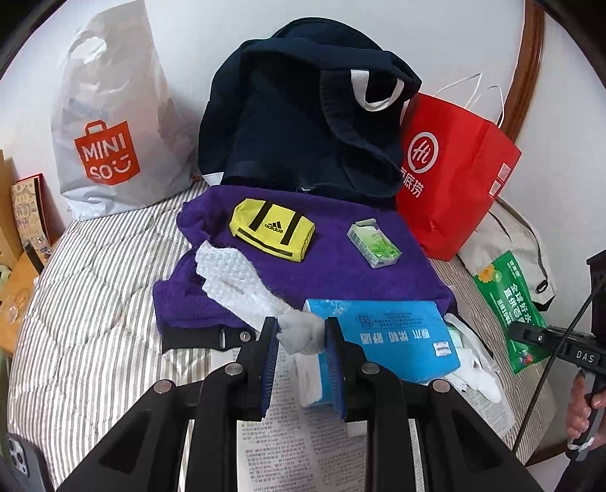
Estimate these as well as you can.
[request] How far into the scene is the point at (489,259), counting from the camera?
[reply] 36.8 centimetres
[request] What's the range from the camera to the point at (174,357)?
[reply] 17.7 centimetres
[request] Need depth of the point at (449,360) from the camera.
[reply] 17.7 centimetres
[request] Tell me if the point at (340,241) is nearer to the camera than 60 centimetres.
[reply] yes
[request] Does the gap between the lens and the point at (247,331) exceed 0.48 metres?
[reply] no
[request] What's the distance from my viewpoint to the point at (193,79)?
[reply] 32.5 centimetres
